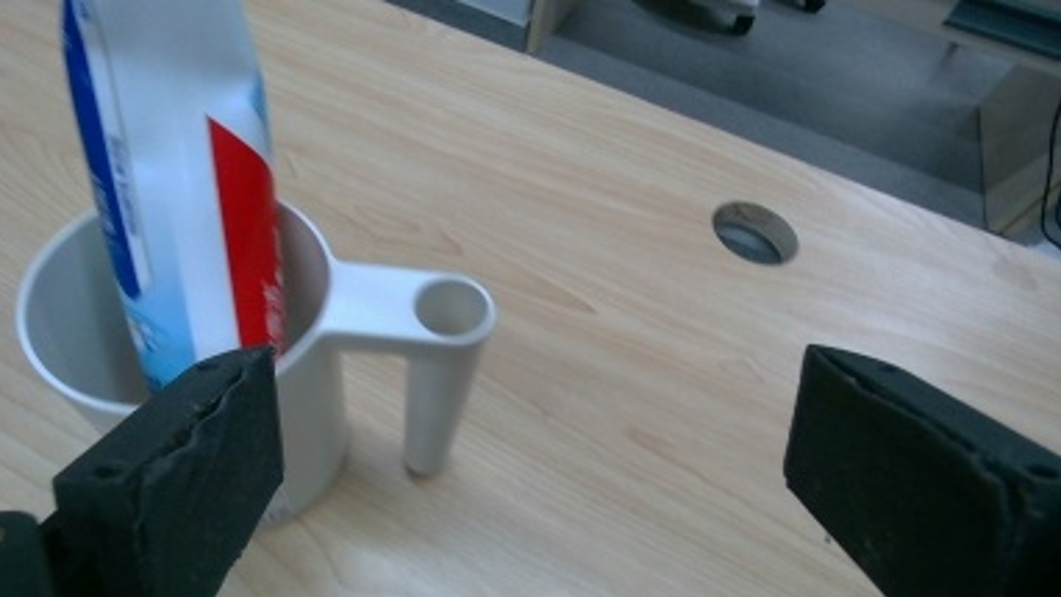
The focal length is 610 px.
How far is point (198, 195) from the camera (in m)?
0.147
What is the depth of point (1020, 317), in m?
0.326
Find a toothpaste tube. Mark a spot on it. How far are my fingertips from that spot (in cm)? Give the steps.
Where the fingertips would meet: pixel (530, 368), depth: about 11.2 cm
Toothpaste tube: pixel (162, 62), depth: about 13.4 cm
Ahead = object depth - fingertip depth = 13.4 - 11.2 = 2.2 cm
Right of the fingertips: about -8.0 cm
Down from the fingertips: about -6.7 cm
Total distance = sqrt(ahead^2 + right^2 + down^2) = sqrt(2.2^2 + (-8.0)^2 + (-6.7)^2) = 10.7 cm
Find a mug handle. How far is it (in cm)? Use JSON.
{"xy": [412, 312], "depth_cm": 15.5}
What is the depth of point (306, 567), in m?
0.208
